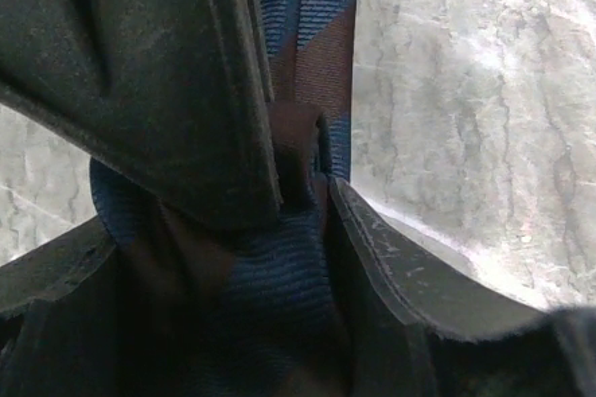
1. Is the gap between the fingertips and the fabric @ (229, 300) smaller than 28 millimeters? Return JSON.
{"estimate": false}
